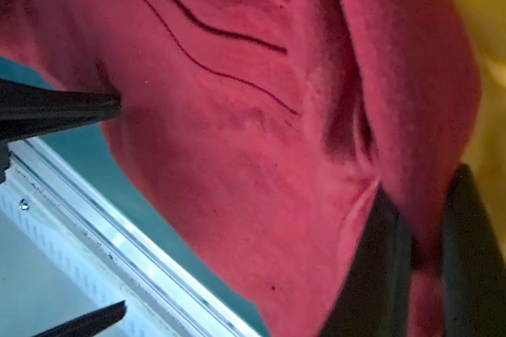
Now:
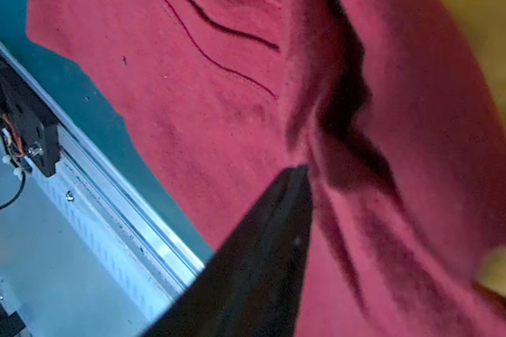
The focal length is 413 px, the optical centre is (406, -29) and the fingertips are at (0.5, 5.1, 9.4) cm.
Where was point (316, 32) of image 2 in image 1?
[332, 38]
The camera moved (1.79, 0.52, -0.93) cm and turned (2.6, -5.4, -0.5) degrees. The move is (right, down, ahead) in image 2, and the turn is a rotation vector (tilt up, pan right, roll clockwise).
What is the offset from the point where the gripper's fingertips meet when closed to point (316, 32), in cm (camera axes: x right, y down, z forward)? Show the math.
Same point in image 1: (332, 38)
Lens distortion: small
Corrected for the turn = (332, 38) rotated by (-2.6, 5.4, 0.5) degrees = (371, 56)
Disparity in x = 371 - 316 = 55 px
Pixels from centre = 371 - 406 = -35 px
Depth = (focal length * move right - pixels from centre * move ahead) / disparity = (413 * 1.79 - (-35) * (-0.93)) / 55 = (739.27 - 32.55) / 55 = 706.72 / 55 = 12.8 cm
Right of the camera = (x - centre x) * depth / focal length = (316 - 406) * 12.8 / 413 = -2.8 cm
Down from the camera = (y - centre y) * depth / focal length = (32 - (-29)) * 12.8 / 413 = 1.9 cm
From the fingertips = (right, down, depth) - fingertips = (-2.8, 1.9, 12.8) - (0.5, 5.1, 9.4) = (-3.3, -3.2, 3.4) cm
If I closed now, would that point be between the fingertips? no
